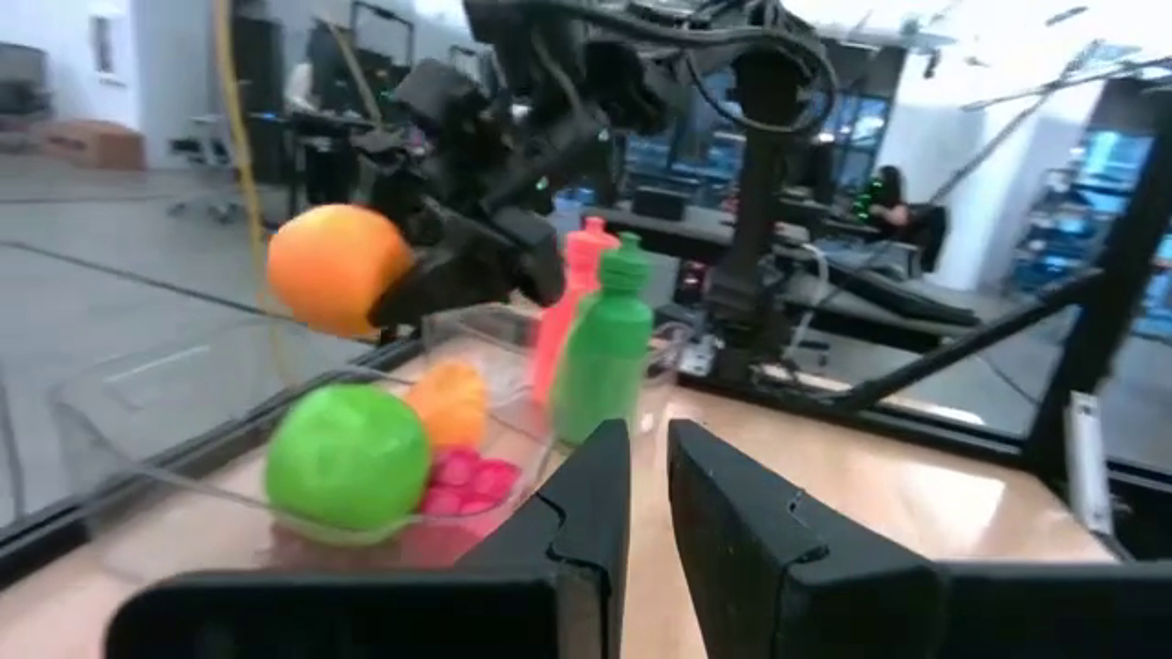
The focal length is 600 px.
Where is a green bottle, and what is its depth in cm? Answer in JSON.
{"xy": [605, 354], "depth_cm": 51.2}
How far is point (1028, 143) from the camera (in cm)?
472.0
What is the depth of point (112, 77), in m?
4.868
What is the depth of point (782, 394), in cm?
72.8
